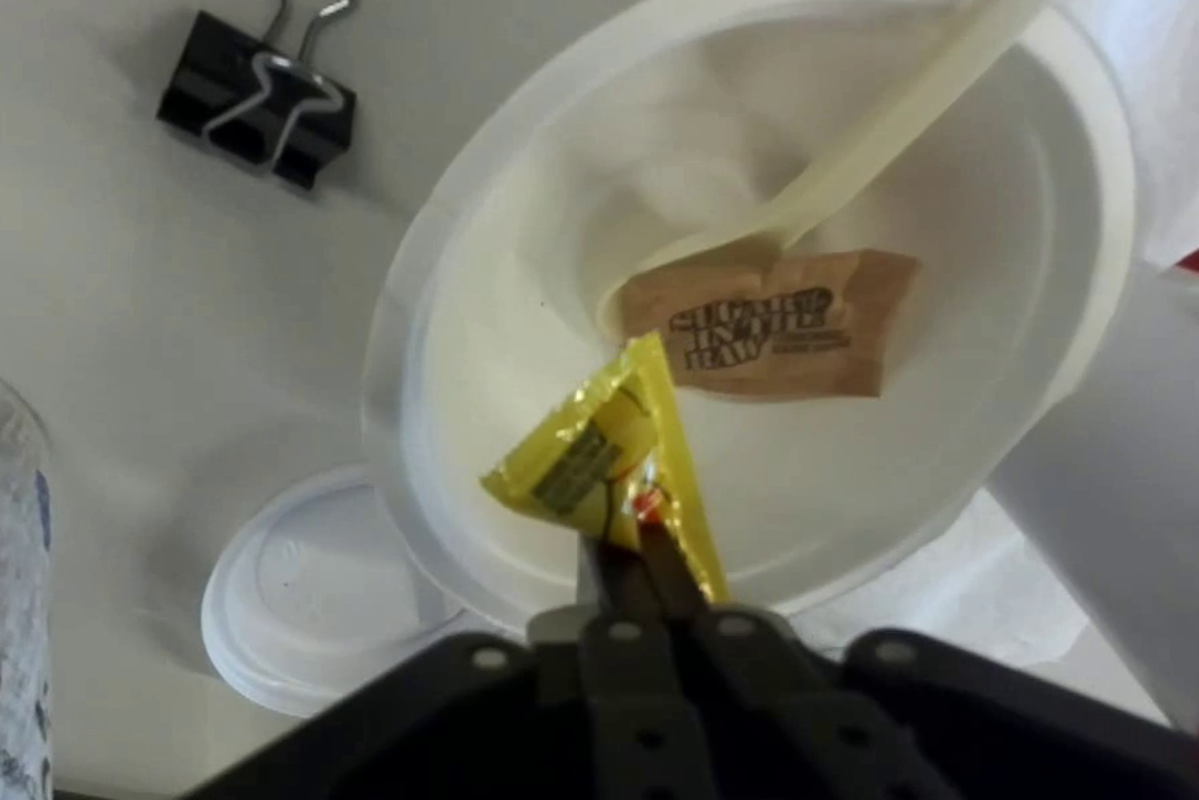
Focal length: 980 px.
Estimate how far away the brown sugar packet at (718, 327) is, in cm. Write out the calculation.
True size ≈ 6.2 cm
Edges: (617, 329), (893, 324)
Apparent size = √((893 − 617)² + (329 − 324)²) = 276 px
Depth = focal length × true size ÷ apparent size = 980 × 6.2 ÷ 276 = 22.0 cm
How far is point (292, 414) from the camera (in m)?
0.24
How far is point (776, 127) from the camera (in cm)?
20.7
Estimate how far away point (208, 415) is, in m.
0.23
